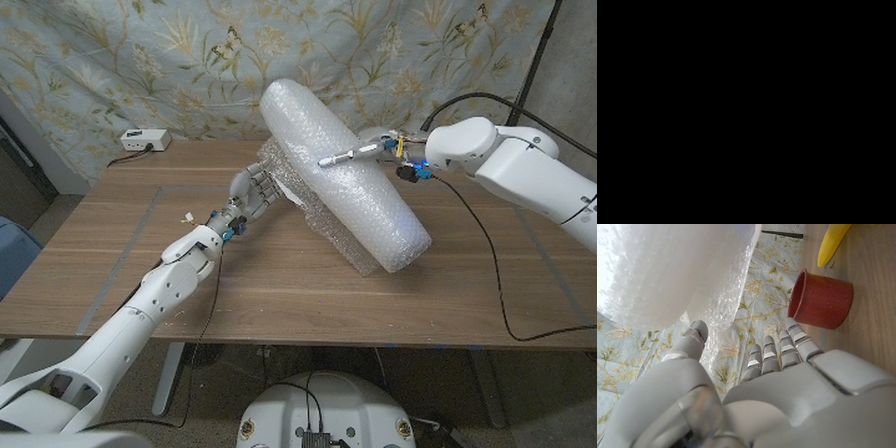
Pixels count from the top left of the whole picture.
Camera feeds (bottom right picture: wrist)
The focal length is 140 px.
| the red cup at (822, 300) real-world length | 105mm |
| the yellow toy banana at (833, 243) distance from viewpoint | 298mm |
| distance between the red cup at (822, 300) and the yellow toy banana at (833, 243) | 171mm |
